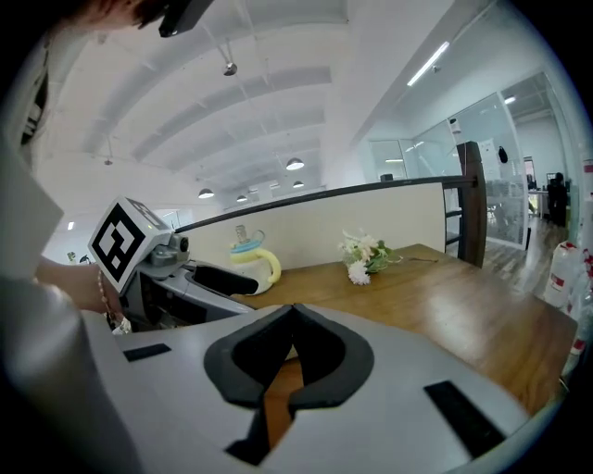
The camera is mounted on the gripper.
<question>closer to camera: the surface at x=366, y=314 or the surface at x=336, y=118?</question>
<answer>Pretty sure it's the surface at x=366, y=314.</answer>
<question>The surface at x=214, y=202 or the surface at x=246, y=155: which one is farther away from the camera?</question>
<answer>It's the surface at x=214, y=202.</answer>
<question>Does the camera see the surface at x=314, y=168 from a shorter distance than the surface at x=208, y=229? True or false?</question>
<answer>false</answer>
<question>So how far away from us is the surface at x=347, y=147 in this picture? In feet, please.</question>
<answer>9.0 ft or so.</answer>
<question>Taking depth into account, what's the distance between the surface at x=347, y=147 and the surface at x=246, y=155? In feet, please.</question>
<answer>That's roughly 10.4 ft.</answer>
